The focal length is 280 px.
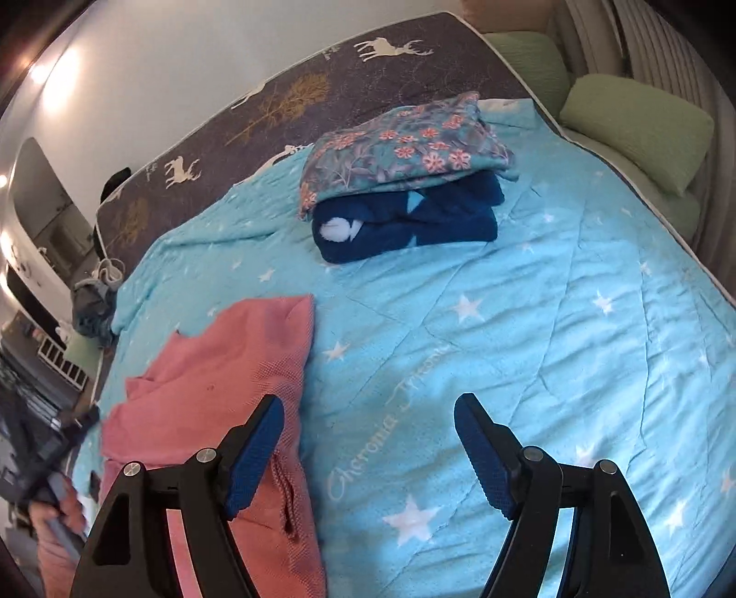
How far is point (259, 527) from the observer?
0.453 feet

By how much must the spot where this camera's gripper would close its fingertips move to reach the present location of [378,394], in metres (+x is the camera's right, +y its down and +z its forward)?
(0.005, 0.011, 0.055)

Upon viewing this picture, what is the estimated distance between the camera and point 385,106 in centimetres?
65.0

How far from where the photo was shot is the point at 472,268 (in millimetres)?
238

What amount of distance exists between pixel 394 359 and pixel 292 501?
0.12m

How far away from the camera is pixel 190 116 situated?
2.718 feet

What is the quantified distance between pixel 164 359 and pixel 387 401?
329 millimetres

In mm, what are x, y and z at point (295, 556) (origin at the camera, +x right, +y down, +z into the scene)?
(-40, 125, 110)

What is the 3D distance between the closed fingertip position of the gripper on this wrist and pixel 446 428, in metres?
0.06

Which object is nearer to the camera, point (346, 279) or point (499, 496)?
point (499, 496)

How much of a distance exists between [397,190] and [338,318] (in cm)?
12.7

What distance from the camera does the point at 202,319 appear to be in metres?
0.36

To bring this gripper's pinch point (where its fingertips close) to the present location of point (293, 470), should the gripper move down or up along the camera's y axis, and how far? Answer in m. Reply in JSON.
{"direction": "down", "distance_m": 0.045}

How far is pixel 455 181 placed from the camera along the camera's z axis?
0.22 metres

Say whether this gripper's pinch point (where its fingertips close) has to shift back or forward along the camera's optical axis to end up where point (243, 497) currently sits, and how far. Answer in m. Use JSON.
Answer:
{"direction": "back", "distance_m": 0.064}

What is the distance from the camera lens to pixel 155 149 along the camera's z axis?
35.08 inches

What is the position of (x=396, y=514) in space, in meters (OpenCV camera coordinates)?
(0.014, 0.104, 0.130)

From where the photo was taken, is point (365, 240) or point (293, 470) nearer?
point (293, 470)

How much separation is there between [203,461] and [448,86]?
95.3cm

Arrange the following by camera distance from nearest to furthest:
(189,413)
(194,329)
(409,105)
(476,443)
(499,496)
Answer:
(499,496) < (476,443) < (189,413) < (194,329) < (409,105)

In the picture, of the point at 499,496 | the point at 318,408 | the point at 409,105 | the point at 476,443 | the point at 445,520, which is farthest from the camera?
the point at 409,105

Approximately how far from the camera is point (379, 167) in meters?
0.22

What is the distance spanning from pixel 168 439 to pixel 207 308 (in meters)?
0.22

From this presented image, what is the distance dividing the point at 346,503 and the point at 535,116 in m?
0.88

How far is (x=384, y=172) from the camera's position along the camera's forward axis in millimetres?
216

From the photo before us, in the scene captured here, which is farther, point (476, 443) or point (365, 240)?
point (365, 240)

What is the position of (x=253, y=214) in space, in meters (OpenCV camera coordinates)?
(-0.310, -0.291, 0.670)
